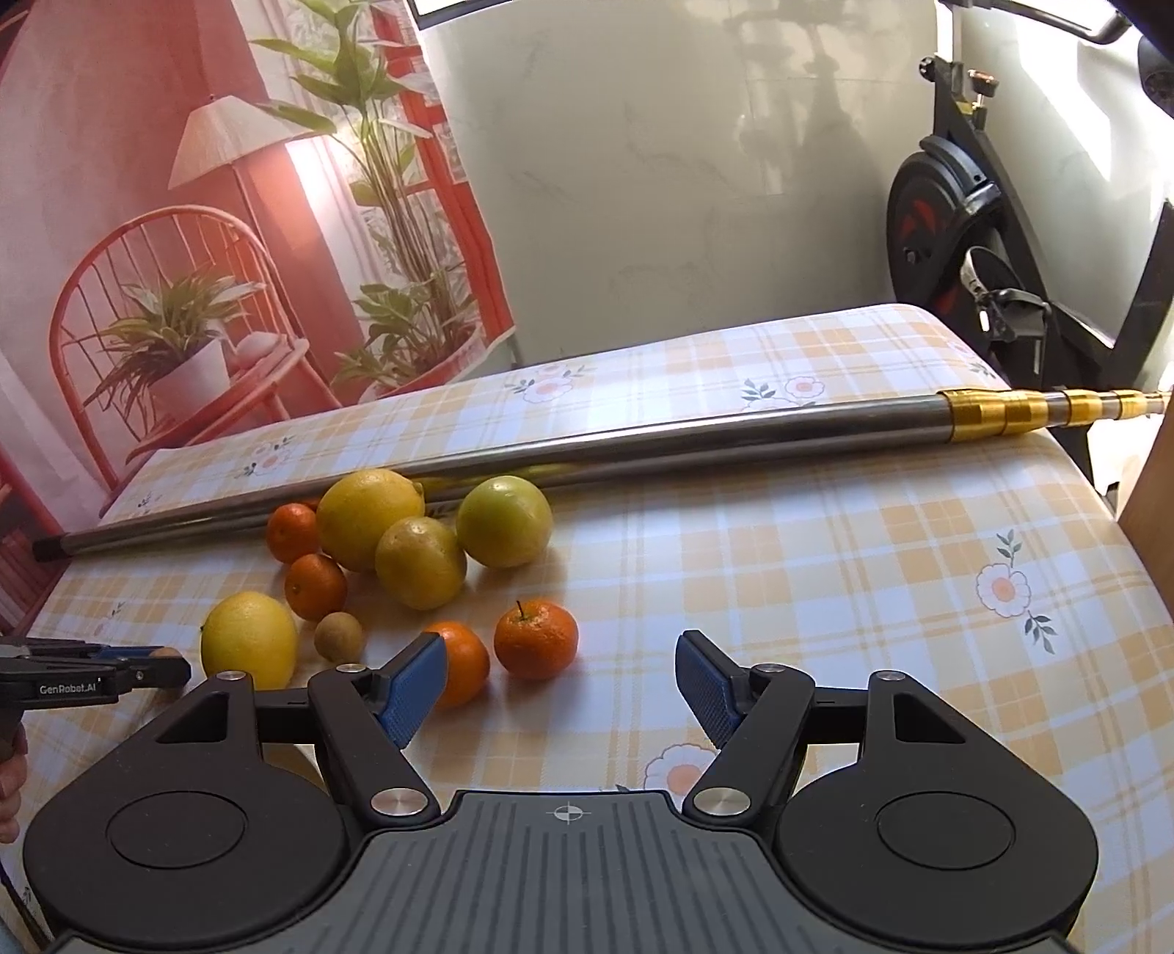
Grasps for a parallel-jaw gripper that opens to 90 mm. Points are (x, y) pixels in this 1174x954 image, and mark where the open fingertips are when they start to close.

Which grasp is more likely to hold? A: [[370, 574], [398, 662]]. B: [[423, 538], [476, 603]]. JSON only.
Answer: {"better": "B", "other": "slips"}

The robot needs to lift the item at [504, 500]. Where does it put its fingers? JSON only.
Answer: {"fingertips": [[449, 520], [473, 622]]}

